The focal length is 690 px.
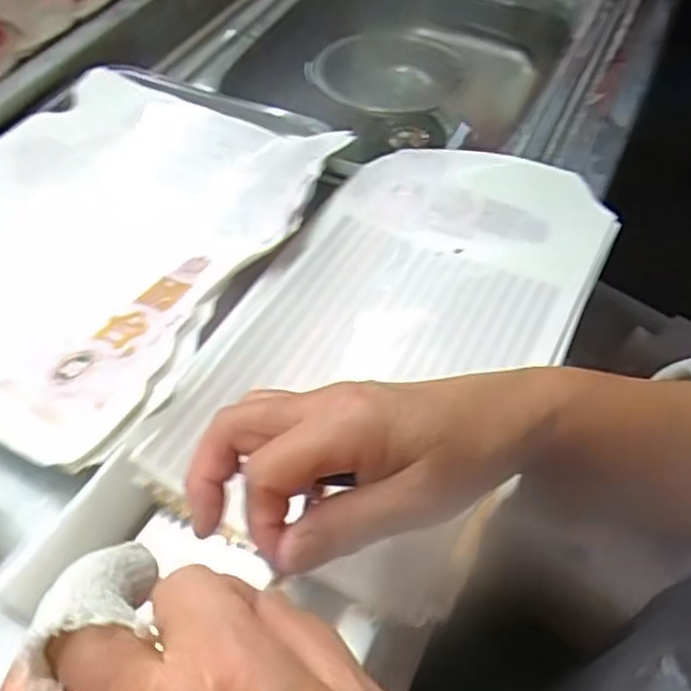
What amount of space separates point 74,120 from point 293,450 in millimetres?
462

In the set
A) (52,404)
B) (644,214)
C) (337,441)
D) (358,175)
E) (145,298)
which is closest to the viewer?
(337,441)

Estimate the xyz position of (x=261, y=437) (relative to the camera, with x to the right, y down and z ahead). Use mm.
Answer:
(-33, 36, 269)

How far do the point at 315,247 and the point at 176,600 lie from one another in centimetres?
31.6

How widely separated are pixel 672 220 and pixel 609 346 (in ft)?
0.690

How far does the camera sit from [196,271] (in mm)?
450

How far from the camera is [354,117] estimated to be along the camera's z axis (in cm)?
71.6

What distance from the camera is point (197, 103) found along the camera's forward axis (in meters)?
0.605

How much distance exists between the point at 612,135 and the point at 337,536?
482 millimetres

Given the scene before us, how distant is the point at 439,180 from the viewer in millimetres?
550

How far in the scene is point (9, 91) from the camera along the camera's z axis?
59.1 cm

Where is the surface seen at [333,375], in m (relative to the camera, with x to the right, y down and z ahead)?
(-0.007, 0.019, 0.430)

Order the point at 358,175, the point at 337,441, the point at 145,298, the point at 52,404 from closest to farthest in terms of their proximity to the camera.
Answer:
the point at 337,441, the point at 52,404, the point at 145,298, the point at 358,175

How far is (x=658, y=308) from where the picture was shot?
1136mm

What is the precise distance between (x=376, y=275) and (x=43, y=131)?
322 mm

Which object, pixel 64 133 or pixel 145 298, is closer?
pixel 145 298

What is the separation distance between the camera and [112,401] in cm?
37.8

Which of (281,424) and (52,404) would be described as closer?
(281,424)

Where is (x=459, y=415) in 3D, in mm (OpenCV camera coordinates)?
(42, 26, 253)

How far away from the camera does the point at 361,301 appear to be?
46.4cm

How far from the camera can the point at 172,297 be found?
0.437 m

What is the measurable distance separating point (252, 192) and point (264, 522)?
32.3 centimetres

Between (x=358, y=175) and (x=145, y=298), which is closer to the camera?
(x=145, y=298)
